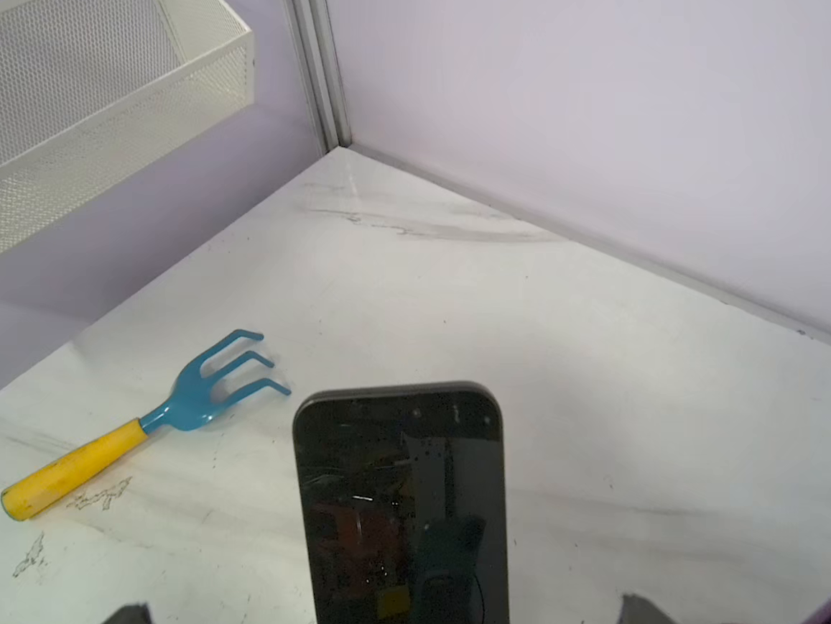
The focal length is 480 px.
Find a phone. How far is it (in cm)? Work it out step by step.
Location: (401, 450)
Edge pixels: (312, 585), (506, 574)
Span in the image = √((506 - 312)² + (585 - 574)²) = 194 px
Actual span ≈ 7.1 cm
Depth = focal length × actual span / span in the image = 480 × 7.1 / 194 = 17.6 cm
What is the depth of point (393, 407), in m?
0.160
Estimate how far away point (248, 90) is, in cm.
38.7
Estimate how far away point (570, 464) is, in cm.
31.2
